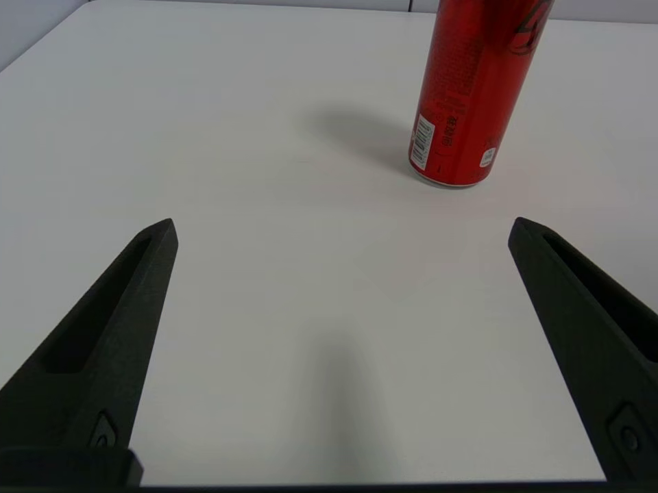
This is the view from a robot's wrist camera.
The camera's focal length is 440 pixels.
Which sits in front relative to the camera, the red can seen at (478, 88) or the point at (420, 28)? The red can seen at (478, 88).
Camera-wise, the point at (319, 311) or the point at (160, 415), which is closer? The point at (160, 415).
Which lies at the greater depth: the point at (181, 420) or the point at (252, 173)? The point at (252, 173).
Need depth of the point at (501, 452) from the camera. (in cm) Roughly 17.0cm.
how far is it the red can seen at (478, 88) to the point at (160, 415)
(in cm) Roughly 22.7cm.
